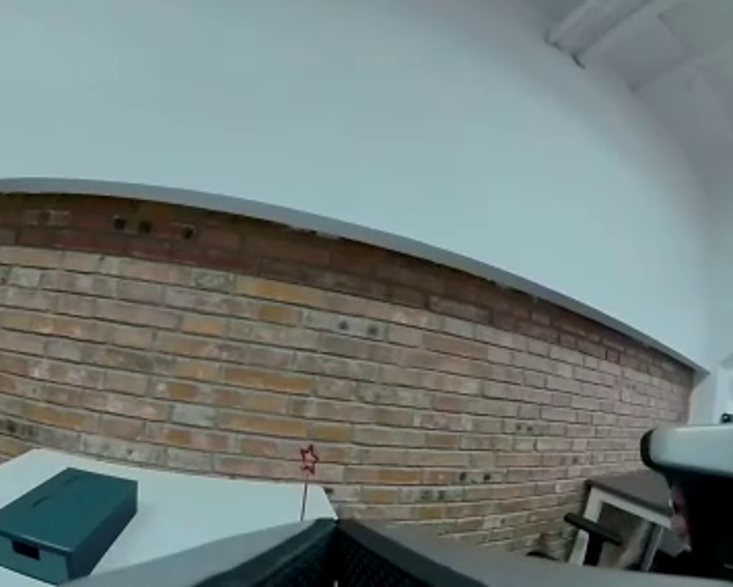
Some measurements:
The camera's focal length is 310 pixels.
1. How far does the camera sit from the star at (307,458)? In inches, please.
I'd say 28.5 inches.
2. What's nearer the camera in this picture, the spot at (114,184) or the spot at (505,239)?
Closer: the spot at (114,184)
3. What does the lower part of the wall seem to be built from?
Bricks
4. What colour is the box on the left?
Dark teal
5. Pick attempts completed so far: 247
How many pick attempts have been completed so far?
247 pick attempts
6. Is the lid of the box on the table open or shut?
Shut
